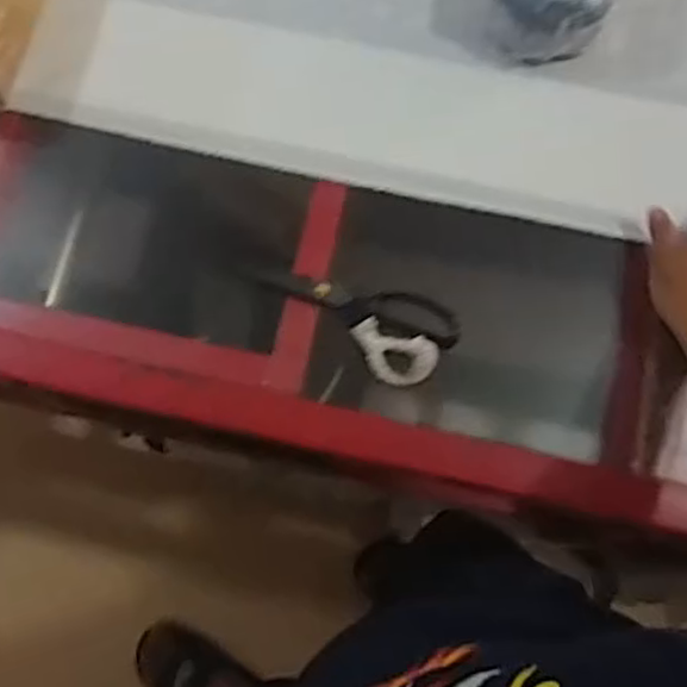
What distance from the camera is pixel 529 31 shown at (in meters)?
0.720

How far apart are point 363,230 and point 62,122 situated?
428mm

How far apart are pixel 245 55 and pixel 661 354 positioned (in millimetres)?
488

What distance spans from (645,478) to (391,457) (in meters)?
0.213

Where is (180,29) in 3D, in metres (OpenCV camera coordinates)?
(-0.164, -0.316, 0.780)

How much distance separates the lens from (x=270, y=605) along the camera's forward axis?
5.125 feet

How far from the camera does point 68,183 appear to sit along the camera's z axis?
3.158ft

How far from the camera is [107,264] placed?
39.20 inches

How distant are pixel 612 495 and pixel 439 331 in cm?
19.9

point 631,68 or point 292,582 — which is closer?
point 631,68

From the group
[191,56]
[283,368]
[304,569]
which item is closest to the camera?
[283,368]

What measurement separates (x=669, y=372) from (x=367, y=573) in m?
0.889

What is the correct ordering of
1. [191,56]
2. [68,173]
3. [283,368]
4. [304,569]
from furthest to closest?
1. [304,569]
2. [68,173]
3. [191,56]
4. [283,368]

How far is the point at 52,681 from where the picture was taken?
157.7cm

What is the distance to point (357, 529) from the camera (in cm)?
148.2

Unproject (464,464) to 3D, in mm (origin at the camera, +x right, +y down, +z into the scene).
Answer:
(104, 103, 702)

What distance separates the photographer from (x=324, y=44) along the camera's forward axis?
0.789 m

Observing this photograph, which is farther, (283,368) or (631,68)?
(631,68)

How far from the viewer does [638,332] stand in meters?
0.729

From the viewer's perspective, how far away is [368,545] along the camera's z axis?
58.17 inches

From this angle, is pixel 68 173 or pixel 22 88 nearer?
pixel 22 88

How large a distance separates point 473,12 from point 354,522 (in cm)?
96.9

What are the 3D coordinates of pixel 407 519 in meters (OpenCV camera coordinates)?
(0.109, 0.299, 1.398)
